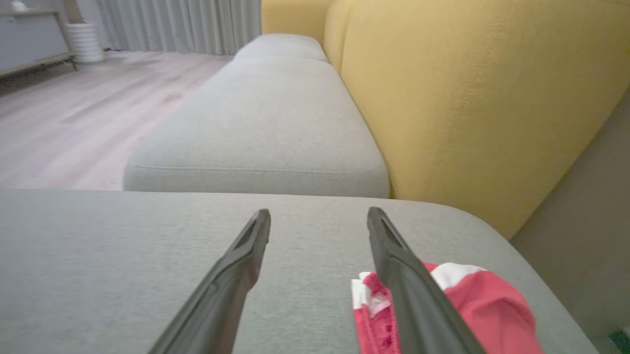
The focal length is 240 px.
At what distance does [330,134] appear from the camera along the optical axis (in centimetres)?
56.0

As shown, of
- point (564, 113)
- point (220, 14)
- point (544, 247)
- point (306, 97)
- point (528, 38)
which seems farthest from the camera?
point (220, 14)

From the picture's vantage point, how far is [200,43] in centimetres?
308.3

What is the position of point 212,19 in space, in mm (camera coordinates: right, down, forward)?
(-1268, -2195, 2930)

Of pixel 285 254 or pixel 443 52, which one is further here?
pixel 443 52

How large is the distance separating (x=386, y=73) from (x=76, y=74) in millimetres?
2919

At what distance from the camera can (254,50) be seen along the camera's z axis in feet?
4.639

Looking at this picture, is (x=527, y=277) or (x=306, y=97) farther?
(x=306, y=97)

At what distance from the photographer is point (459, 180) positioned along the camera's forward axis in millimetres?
450

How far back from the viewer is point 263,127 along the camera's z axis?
1.784 feet

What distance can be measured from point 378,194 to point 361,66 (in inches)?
24.27

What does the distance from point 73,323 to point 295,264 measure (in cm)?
18.8

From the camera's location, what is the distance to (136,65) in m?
2.449

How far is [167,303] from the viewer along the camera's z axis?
8.04 inches

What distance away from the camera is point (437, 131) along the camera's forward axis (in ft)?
1.405

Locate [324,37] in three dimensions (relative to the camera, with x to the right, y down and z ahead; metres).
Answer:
(0.083, -1.516, 2.271)

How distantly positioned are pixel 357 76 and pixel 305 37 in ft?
4.811

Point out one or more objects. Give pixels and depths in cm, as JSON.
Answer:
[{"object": "garment", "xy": [472, 305], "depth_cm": 18.7}]
